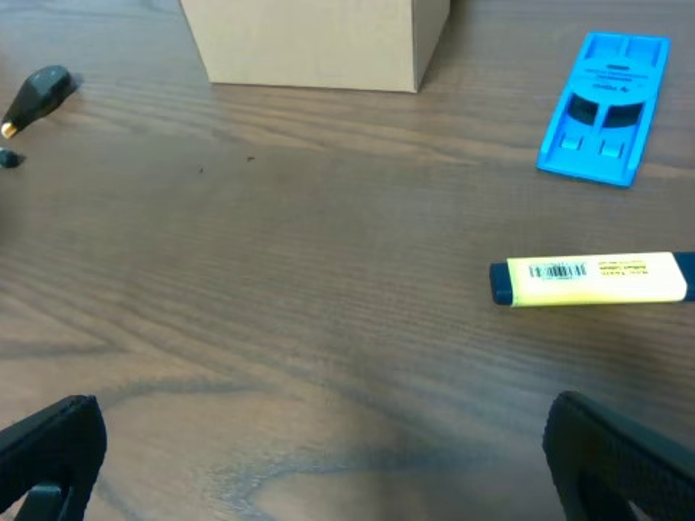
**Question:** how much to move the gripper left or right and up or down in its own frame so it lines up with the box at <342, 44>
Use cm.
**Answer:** 1.4 cm right; 7.2 cm up

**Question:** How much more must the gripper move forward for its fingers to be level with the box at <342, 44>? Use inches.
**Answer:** 12.2 in

